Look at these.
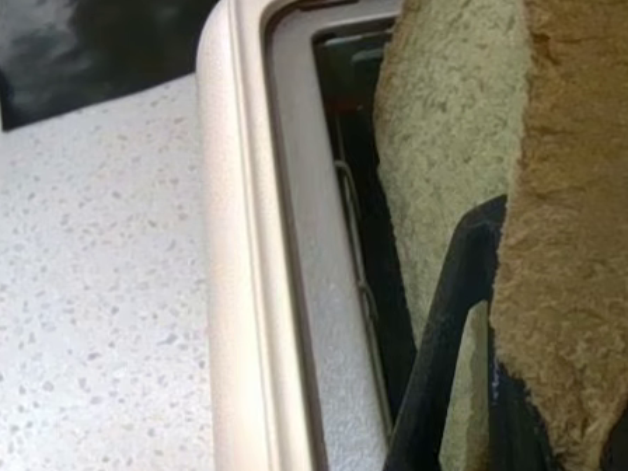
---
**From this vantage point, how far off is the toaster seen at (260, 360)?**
Around 14.3 centimetres

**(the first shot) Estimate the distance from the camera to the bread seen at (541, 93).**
Around 9.4 centimetres

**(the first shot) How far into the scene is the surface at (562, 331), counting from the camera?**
Around 8.4 centimetres

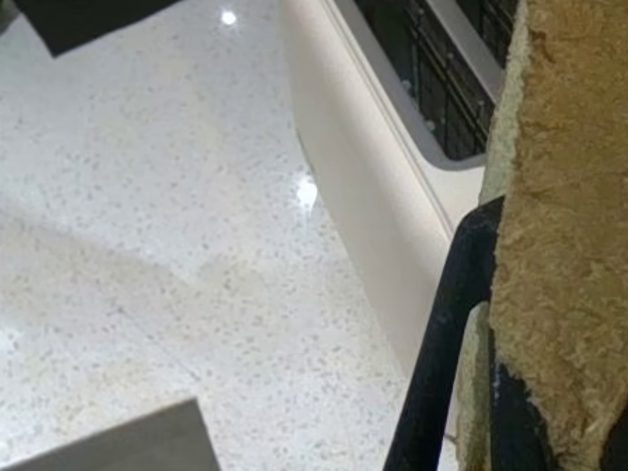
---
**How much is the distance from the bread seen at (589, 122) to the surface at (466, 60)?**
Around 30.3 centimetres

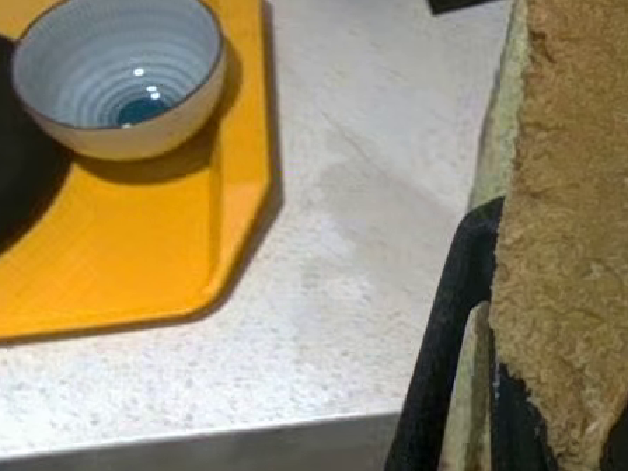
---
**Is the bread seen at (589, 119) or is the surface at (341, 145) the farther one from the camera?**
The surface at (341, 145)

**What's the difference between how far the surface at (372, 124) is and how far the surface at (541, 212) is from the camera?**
Around 47.9 centimetres

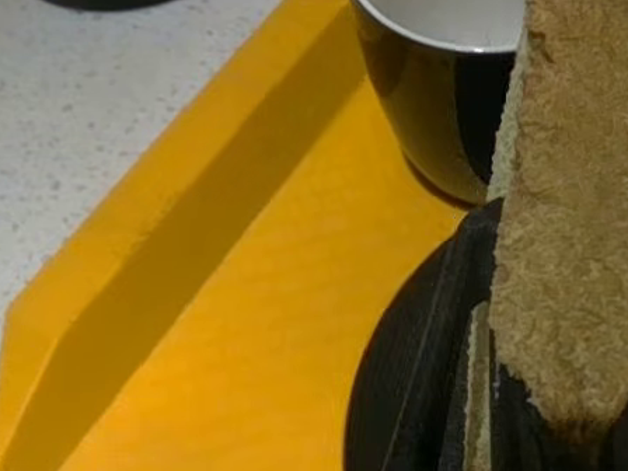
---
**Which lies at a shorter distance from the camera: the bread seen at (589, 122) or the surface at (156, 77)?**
The bread seen at (589, 122)

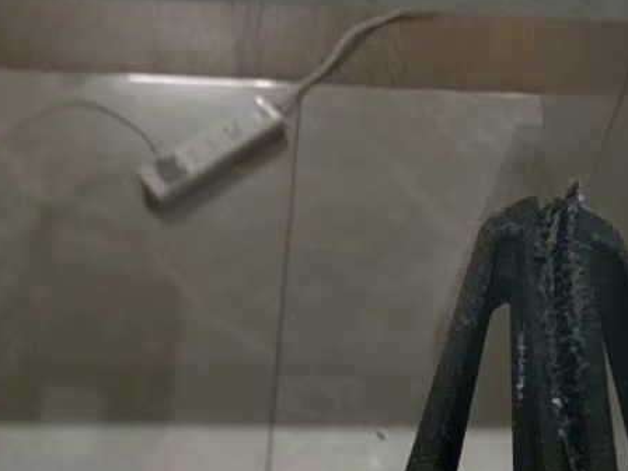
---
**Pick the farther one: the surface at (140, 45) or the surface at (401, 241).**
The surface at (140, 45)

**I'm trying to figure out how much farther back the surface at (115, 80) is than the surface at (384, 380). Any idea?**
Around 26.1 centimetres

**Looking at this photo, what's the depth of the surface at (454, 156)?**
Around 130.7 centimetres

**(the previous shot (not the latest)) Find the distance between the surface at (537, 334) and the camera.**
Around 8.1 centimetres

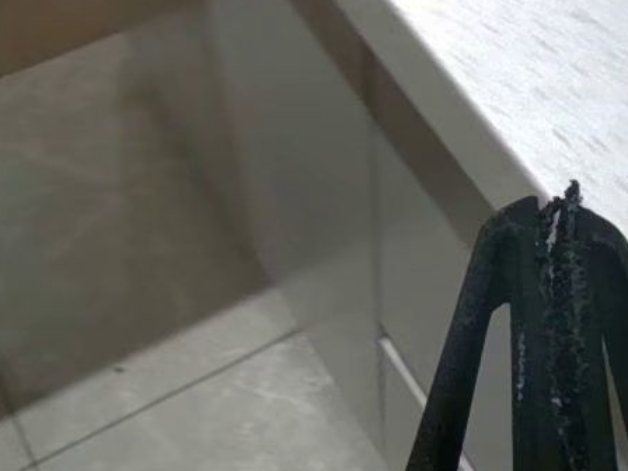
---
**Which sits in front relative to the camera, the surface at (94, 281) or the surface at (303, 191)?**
The surface at (303, 191)

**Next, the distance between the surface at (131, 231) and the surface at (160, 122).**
Around 19.0 centimetres

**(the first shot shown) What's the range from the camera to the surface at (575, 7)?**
Around 9.9 centimetres

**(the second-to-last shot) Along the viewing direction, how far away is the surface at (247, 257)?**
Around 123.9 centimetres

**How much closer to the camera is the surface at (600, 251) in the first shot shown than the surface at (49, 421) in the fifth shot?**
105.2 centimetres

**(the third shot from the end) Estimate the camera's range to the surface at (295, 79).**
Around 35.8 centimetres

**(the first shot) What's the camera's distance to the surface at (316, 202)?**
Around 16.6 centimetres

